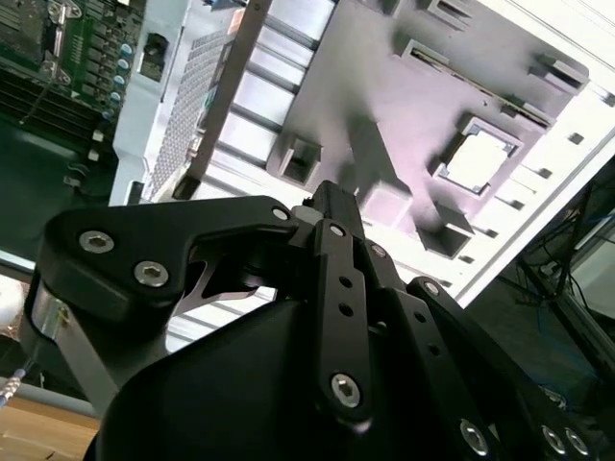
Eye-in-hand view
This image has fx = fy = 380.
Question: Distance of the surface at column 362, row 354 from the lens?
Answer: 75 mm

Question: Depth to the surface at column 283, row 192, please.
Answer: 393 mm

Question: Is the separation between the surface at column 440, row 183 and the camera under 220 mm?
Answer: no

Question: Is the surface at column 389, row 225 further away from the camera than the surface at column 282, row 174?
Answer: no

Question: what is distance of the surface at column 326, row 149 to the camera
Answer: 361 mm

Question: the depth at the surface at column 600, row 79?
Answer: 325 mm

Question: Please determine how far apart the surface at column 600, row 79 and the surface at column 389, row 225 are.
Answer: 253 mm

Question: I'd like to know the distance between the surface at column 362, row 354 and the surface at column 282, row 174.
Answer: 270 mm

